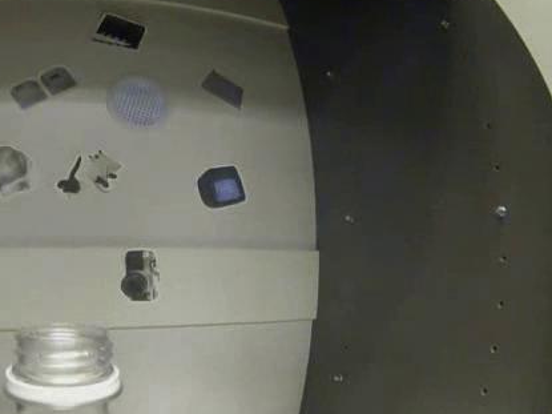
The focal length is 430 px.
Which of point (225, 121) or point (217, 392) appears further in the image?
point (225, 121)

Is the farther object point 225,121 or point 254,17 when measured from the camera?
point 254,17

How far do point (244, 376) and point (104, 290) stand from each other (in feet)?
0.557

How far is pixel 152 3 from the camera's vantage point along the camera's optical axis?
1.404 ft

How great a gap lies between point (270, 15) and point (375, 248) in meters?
0.342

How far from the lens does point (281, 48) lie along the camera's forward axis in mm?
500

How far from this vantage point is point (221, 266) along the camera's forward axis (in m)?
0.388

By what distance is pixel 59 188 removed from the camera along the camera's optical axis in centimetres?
32.9

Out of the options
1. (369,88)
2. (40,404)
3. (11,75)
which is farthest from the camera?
(369,88)

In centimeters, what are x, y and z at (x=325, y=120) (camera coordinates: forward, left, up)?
(45.3, -6.0, 10.3)

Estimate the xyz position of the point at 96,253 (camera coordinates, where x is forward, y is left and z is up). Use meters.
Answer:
(0.329, 0.149, -0.043)

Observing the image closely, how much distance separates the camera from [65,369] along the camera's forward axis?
8.7cm

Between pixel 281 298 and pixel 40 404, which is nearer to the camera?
pixel 40 404

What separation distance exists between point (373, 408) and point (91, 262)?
28.9 centimetres

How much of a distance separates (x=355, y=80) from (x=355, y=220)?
15.3 centimetres

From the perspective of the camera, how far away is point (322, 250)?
0.442 m

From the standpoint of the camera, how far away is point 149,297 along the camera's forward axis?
346 mm

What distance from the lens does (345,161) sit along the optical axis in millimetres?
425

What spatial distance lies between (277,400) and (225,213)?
220 millimetres

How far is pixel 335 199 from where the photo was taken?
1.424 feet

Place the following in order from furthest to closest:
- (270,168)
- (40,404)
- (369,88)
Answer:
(270,168), (369,88), (40,404)

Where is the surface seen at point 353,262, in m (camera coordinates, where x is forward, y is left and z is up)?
(0.402, -0.076, -0.054)

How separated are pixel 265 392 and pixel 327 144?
289 millimetres
